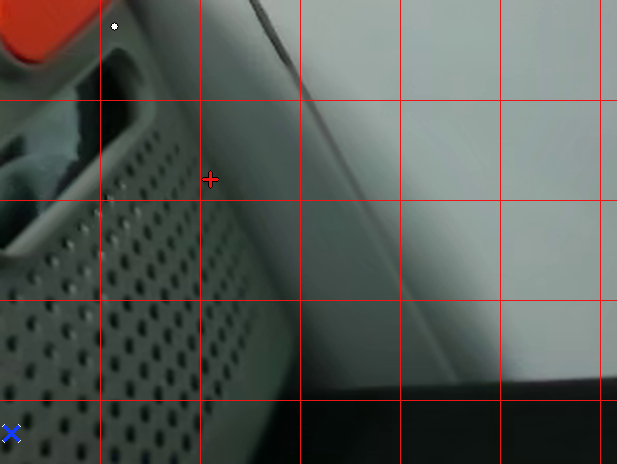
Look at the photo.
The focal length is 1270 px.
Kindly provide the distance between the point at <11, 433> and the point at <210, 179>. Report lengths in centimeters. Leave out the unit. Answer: 16.7
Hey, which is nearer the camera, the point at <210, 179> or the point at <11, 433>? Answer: point at <11, 433>
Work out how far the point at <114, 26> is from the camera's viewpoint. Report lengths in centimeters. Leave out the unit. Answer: 45.9
